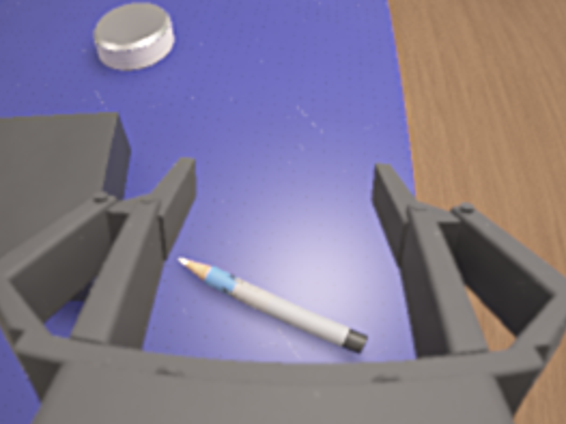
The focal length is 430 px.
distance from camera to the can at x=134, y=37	39 centimetres
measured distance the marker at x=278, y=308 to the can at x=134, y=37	30 centimetres
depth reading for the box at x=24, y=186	28 centimetres
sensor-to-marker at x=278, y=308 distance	29 centimetres
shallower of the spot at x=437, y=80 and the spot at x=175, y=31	the spot at x=175, y=31
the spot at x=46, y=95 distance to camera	39 centimetres
